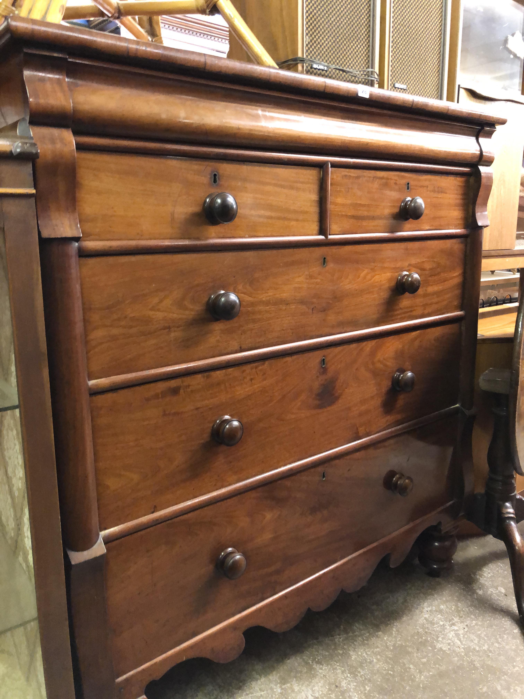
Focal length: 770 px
From the viewpoint of this photo, the bun foot near (437,551) is 2.41 m away.
From the viewpoint of this photo, the wooden moulding strip near (256,154) is 1.66 m away.
From the viewpoint of this photo, point (217,152) is 1.61 m away.
From the viewpoint of this photo, the carved side scroll bracket near (56,182) is 1.41 m away.
